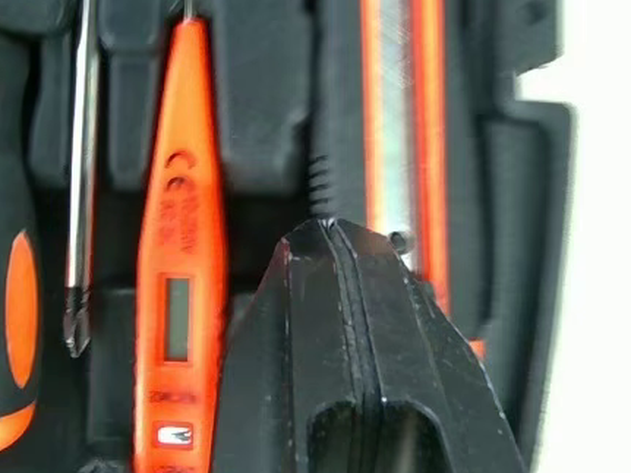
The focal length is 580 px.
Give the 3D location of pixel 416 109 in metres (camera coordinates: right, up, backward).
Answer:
(0.019, 0.024, -0.110)

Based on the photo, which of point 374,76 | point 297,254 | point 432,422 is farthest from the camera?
point 374,76

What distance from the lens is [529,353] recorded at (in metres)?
0.117

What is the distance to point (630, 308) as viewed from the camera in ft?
0.485

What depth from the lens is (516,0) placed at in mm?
108

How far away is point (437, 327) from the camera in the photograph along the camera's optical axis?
7.0 centimetres

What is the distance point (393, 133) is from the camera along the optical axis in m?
0.109

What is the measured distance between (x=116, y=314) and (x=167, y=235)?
2.1 cm

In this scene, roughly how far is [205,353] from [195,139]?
4.0 centimetres

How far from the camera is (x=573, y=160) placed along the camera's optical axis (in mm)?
113

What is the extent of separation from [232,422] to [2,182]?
2.72 inches

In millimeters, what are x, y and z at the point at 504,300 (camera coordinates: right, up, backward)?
(37, -12, -115)

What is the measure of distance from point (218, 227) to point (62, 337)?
3.9 centimetres

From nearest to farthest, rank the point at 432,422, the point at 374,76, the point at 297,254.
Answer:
the point at 432,422, the point at 297,254, the point at 374,76

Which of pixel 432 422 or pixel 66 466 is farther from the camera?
pixel 66 466

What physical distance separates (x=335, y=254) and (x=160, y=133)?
0.043 metres

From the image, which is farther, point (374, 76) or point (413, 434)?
point (374, 76)

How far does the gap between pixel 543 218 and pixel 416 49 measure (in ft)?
0.136

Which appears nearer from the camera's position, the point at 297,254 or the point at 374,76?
the point at 297,254

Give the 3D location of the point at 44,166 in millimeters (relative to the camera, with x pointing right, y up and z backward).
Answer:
(-52, 13, -106)

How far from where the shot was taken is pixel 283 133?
0.108 meters

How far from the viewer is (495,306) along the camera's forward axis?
11.5 cm

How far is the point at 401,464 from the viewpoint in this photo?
6.2cm
